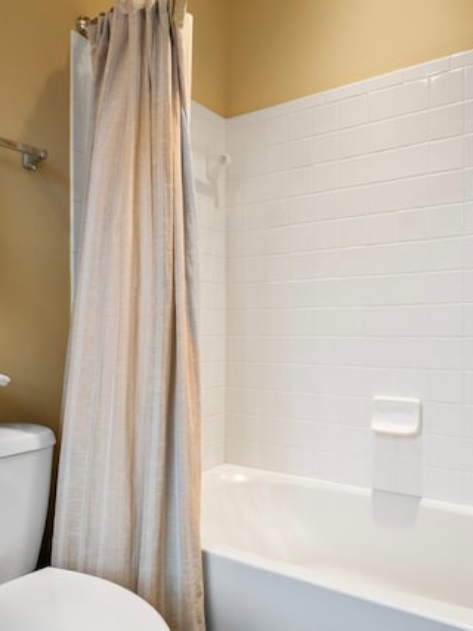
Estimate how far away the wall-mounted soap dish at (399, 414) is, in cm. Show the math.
Edge pixels: (371, 416), (422, 416)
True span ≈ 18.3 cm
Span in pixels = 422 - 371 = 51 px
Focal length ≈ 500 px
Depth = focal length * true span / span in pixels = 500 * 18.3 / 51 = 179.4 cm
